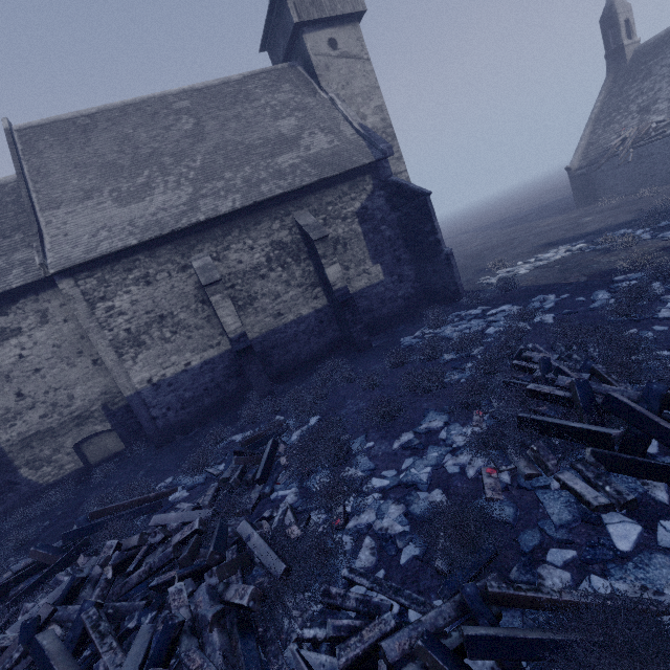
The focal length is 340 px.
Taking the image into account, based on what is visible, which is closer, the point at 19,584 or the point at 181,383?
the point at 19,584

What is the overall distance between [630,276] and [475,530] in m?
9.88

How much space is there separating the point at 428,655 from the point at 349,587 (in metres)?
1.67

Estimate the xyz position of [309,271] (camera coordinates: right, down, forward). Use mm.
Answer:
(-1058, -2611, 13812)

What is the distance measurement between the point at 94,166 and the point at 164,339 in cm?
726

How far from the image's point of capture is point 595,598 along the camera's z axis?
2.89m

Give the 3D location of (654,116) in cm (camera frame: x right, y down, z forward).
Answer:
(2017, -1376, 2112)

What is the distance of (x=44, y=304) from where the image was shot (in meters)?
11.5

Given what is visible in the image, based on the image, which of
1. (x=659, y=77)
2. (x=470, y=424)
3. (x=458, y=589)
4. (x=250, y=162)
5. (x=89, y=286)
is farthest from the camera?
(x=659, y=77)

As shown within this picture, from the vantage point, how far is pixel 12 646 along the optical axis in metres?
4.96

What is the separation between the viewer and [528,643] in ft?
9.23

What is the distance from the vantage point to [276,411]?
1110cm

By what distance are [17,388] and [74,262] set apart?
486cm

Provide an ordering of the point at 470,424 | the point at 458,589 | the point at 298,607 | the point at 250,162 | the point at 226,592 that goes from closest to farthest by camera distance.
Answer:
1. the point at 458,589
2. the point at 298,607
3. the point at 226,592
4. the point at 470,424
5. the point at 250,162

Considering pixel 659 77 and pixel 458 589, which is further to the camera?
pixel 659 77

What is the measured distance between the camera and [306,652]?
3.63 meters

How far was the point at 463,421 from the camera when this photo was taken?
6516mm

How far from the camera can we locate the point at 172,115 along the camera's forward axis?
46.8 ft

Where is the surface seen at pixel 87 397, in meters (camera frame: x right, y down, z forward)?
(-9.00, 2.26, 12.18)

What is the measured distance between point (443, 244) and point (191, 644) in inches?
571

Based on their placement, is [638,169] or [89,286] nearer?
[89,286]

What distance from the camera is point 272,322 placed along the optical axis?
1348 centimetres

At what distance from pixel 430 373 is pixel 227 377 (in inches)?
316
